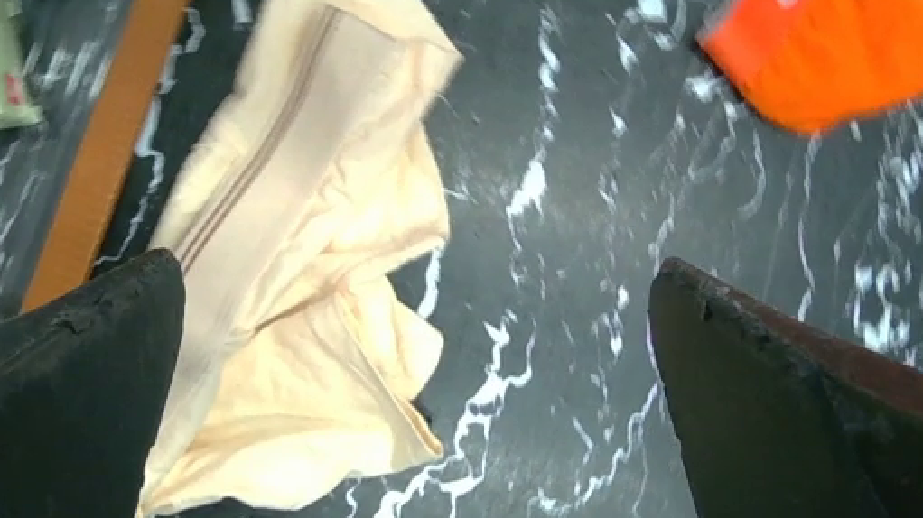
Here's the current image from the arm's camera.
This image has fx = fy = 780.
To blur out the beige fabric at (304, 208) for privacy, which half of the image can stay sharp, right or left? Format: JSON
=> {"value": "right"}
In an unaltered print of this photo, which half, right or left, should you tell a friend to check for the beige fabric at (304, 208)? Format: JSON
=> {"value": "left"}
